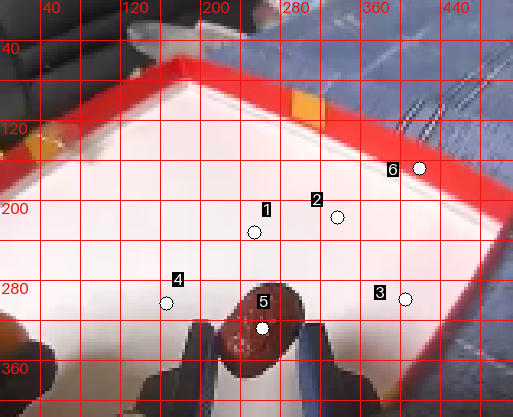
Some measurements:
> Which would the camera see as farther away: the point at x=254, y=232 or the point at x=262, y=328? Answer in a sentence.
As for the point at x=254, y=232 and the point at x=262, y=328, the farther away is the point at x=254, y=232.
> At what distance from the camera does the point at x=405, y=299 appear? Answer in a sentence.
From where the picture was taken, the point at x=405, y=299 is about 0.191 m away.
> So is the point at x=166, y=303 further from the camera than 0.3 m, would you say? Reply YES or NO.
NO
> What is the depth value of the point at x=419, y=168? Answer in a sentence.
The distance from the camera to the point at x=419, y=168 is 0.232 m.
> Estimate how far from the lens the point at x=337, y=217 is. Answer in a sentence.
Relative to the camera, the point at x=337, y=217 sits at a depth of 0.232 m.
